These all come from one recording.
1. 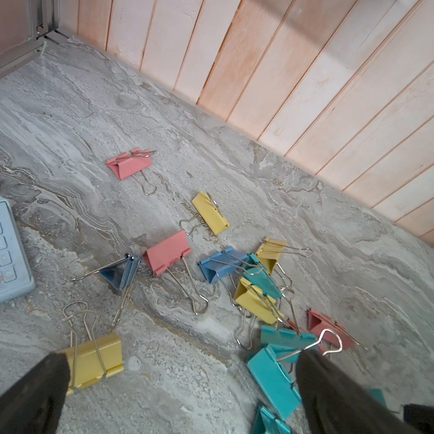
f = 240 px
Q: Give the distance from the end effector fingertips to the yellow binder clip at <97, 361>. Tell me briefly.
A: About 10.9 centimetres.
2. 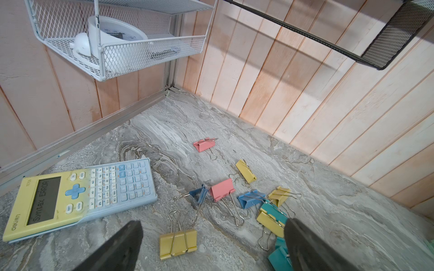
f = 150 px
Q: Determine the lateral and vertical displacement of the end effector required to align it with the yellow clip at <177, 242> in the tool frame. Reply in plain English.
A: Needs 4.8 centimetres to the left and 12.4 centimetres down to point at the yellow clip at <177, 242>.
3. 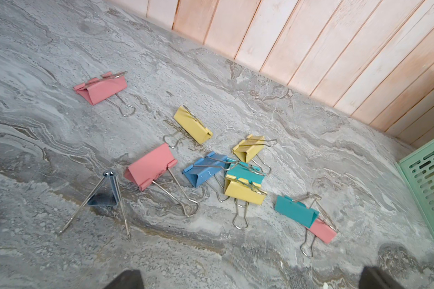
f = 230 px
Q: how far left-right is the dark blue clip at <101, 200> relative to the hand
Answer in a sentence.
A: My estimate is 12.9 centimetres to the left.
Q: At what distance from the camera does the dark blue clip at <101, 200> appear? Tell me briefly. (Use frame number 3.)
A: Roughly 20.0 centimetres.
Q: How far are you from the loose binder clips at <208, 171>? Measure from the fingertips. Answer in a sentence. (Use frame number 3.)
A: I'd put it at 18.1 centimetres.
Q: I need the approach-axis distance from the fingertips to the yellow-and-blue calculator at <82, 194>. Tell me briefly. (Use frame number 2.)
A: Close to 9.2 centimetres.
